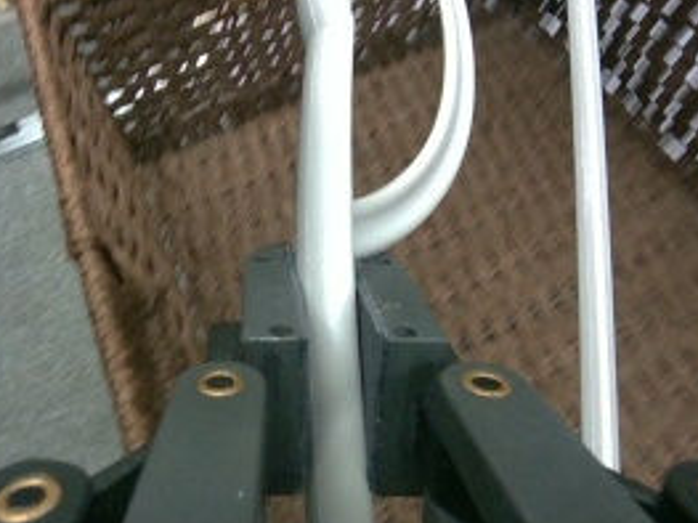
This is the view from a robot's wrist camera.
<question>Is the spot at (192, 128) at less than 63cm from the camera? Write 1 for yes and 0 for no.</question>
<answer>1</answer>
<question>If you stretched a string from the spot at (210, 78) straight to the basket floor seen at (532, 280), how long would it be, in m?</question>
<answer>0.196</answer>
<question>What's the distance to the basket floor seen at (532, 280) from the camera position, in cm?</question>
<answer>27.6</answer>
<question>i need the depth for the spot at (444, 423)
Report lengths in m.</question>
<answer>0.072</answer>
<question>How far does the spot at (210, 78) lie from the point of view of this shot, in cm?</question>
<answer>31.0</answer>
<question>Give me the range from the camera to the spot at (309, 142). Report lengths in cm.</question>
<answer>11.0</answer>
